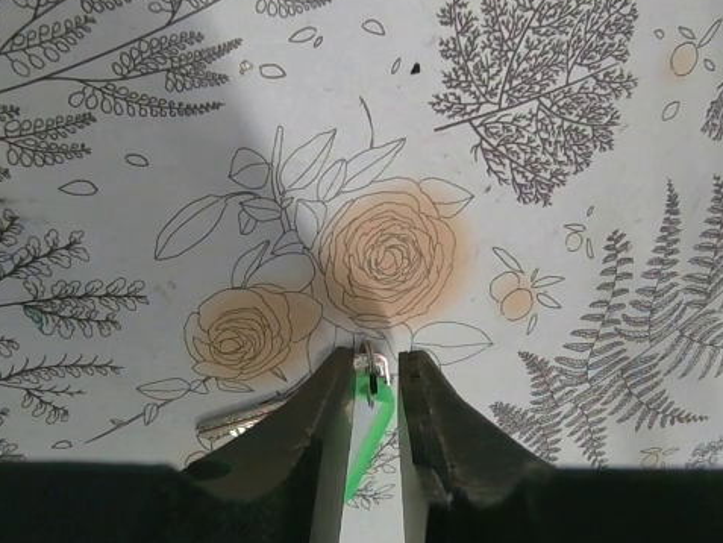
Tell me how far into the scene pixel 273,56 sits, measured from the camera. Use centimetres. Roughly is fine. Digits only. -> 13
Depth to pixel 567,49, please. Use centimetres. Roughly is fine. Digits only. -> 15
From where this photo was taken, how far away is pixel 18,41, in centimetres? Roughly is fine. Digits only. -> 11
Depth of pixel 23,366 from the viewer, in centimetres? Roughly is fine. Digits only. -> 14
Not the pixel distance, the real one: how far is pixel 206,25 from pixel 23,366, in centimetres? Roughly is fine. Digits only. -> 9
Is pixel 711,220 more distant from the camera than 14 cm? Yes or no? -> Yes.
